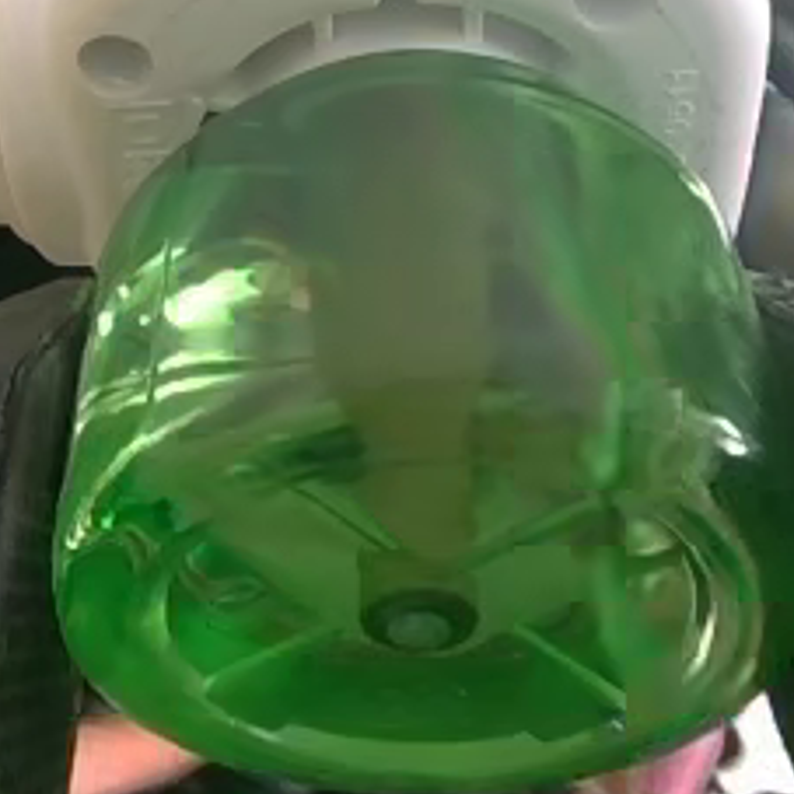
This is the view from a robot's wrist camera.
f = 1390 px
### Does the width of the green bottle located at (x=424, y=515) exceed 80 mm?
No.

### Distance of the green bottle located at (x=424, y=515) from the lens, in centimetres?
7.2 cm.

